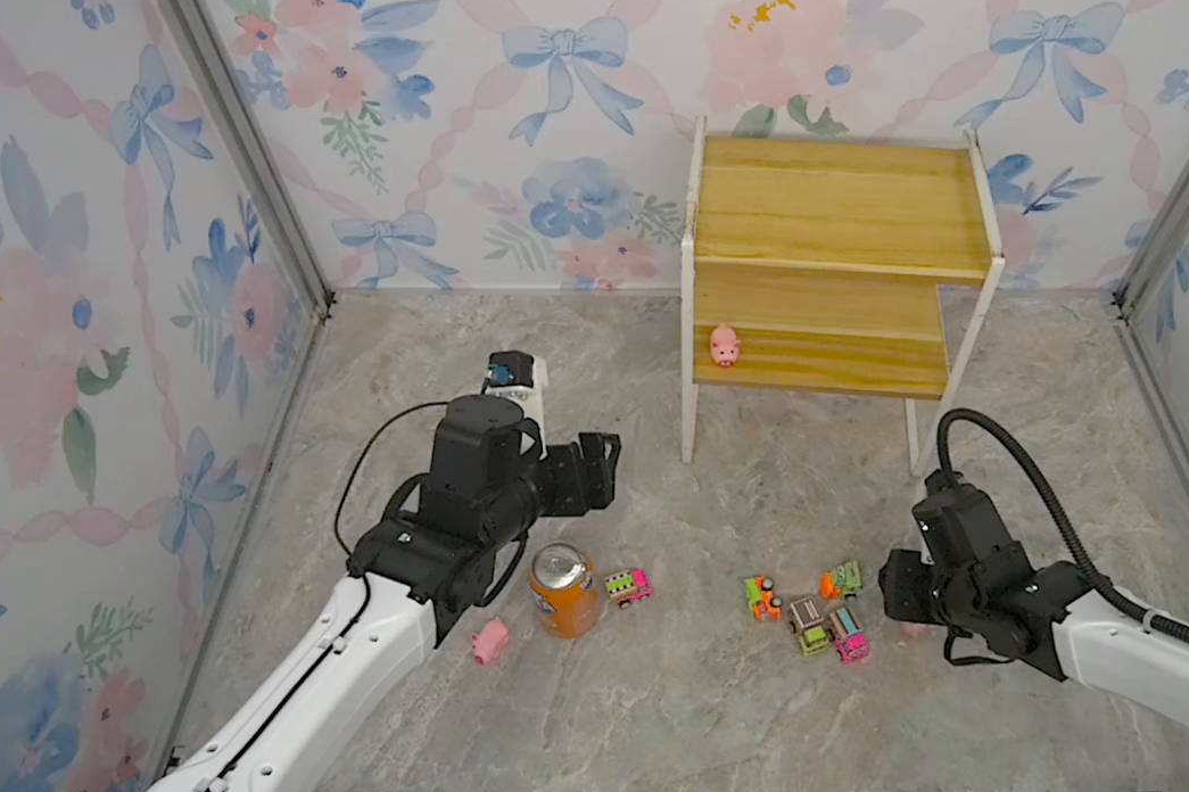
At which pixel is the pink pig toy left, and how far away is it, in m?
(494, 636), 0.891 m
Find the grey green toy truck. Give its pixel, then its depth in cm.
(811, 626), 88.8 cm
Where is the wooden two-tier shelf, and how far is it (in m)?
(865, 267), 0.797 m
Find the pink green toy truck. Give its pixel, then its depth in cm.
(626, 586), 91.7 cm
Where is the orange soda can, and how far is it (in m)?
(562, 588), 0.835 m
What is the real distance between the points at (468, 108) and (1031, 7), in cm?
66.3
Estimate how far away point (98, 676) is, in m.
0.795
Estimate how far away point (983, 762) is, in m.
0.836
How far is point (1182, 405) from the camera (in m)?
1.170
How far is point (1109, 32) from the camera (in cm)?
96.4
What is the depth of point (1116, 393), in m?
1.126
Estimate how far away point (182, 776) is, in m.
0.435
